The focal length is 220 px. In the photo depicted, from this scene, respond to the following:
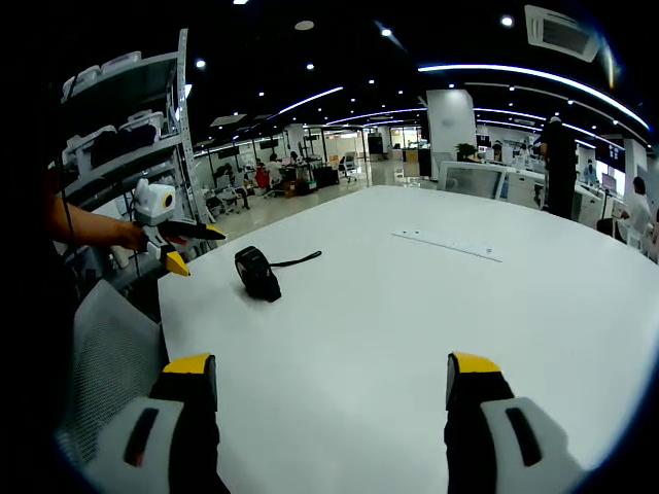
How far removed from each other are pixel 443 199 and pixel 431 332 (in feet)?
2.38

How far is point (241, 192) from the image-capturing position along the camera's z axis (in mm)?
4478

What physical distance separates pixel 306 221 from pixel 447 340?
0.60m

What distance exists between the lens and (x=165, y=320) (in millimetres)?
340

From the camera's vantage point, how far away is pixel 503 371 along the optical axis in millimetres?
177

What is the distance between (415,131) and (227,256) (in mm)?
6073

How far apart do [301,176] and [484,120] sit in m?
5.49

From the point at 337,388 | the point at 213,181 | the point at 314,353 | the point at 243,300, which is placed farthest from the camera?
the point at 213,181

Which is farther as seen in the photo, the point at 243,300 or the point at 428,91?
the point at 428,91

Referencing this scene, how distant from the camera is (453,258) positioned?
1.361ft

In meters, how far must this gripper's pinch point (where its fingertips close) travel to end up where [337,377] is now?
0.13

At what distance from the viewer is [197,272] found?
515 mm

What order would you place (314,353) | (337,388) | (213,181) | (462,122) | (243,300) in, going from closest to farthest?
(337,388) → (314,353) → (243,300) → (462,122) → (213,181)

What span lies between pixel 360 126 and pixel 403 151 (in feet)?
4.44

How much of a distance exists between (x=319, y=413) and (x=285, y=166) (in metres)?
5.68

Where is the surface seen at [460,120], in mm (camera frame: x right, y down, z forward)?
(3055, -3241, 3863)

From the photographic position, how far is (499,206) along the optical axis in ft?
2.28

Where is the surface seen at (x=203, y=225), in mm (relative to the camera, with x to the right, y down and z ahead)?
(-244, -55, 354)

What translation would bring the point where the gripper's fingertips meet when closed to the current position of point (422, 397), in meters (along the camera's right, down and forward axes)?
(0.091, 0.091, 0.058)

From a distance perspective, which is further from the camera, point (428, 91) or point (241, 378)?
point (428, 91)

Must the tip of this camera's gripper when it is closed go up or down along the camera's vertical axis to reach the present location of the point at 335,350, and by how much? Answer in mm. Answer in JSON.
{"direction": "down", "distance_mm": 62}

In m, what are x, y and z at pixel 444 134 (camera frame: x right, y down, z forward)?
(2.681, -2.943, 4.221)

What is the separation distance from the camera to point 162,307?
38.3 cm

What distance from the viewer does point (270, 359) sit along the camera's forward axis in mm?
259

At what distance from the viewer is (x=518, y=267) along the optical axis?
1.125 ft

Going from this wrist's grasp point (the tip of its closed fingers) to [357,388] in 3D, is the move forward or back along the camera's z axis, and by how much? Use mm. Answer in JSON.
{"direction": "forward", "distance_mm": 85}

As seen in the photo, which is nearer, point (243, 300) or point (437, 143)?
point (243, 300)
